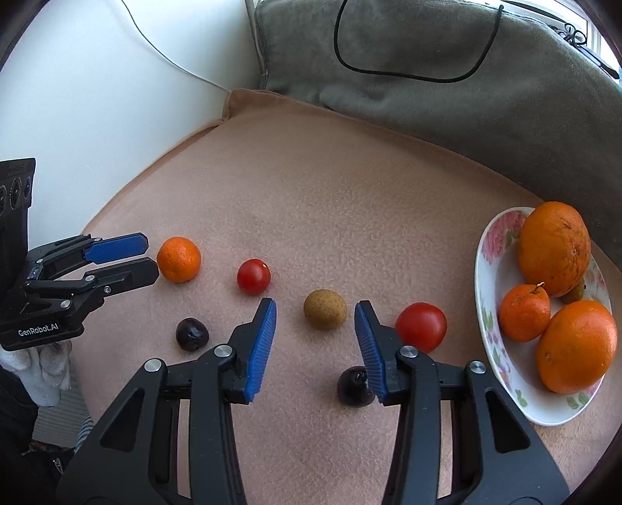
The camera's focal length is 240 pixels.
### Where, left or right, would the flowered plate @ [497, 274] be in a left-right mirrored copy of the picture?
left

### If the photo were rotated 180 degrees, which side would the smooth orange @ [178, 258] end up on, left or right?
right

### Is the list [the tan round fruit @ [325, 307], the smooth orange @ [178, 258]] already sorted by image x from smallest to largest, with x growing rightward?
no

### Is it false that the flowered plate @ [497, 274] sits right of the photo's centre?
no

